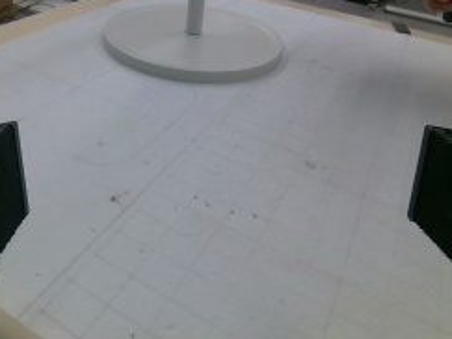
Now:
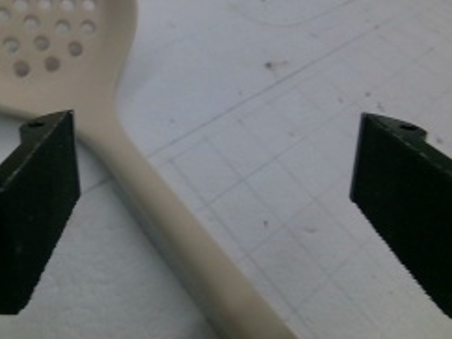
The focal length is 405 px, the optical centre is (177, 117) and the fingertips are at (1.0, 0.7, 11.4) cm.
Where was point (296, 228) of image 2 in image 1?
[158, 330]
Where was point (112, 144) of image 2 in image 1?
out of view
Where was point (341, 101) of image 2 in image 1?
[176, 210]
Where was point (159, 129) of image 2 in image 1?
[26, 286]
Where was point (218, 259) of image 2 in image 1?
out of view
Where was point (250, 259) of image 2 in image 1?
out of view
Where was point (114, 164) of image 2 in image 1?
out of view
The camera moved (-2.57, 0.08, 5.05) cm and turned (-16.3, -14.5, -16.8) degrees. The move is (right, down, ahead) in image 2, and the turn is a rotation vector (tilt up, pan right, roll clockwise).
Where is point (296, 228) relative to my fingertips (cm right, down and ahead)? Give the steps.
Match in image 1: (158, 330)
Lens distortion: small
Corrected for the turn = (158, 330) rotated by (16.3, 14.5, 16.8) degrees = (218, 202)
Disparity in x = 218 - 296 = -78 px
Pixels from centre = 218 - 177 = 41 px
Depth = (focal length * move right - pixels from centre * move ahead) / disparity = (405 * (-2.57) - 41 * 5.05) / (-78) = (-1040.85 - 207.05) / (-78) = -1247.9 / (-78) = 16.0 cm
Right of the camera = (x - centre x) * depth / focal length = (296 - 177) * 16.0 / 405 = 4.7 cm
Down from the camera = (y - centre y) * depth / focal length = (228 - 117) * 16.0 / 405 = 4.4 cm
From the fingertips = (right, down, depth) - fingertips = (4.7, 4.4, 16.0) - (1.0, 0.7, 11.4) = (3.7, 3.7, 4.6) cm
Between the fingers? no
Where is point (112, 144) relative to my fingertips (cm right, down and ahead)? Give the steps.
Match in image 1: out of view, so can't triangulate
Depth by eye: about 16.9 cm
Right of the camera = (x - centre x) * depth / focal length = (112 - 177) * 16.9 / 405 = -2.7 cm
Down from the camera = (y - centre y) * depth / focal length = (144 - 117) * 16.9 / 405 = 1.1 cm
From the fingertips = (right, down, depth) - fingertips = (-2.7, 1.1, 16.9) - (1.0, 0.7, 11.4) = (-3.7, 0.4, 5.5) cm
Between the fingers? no
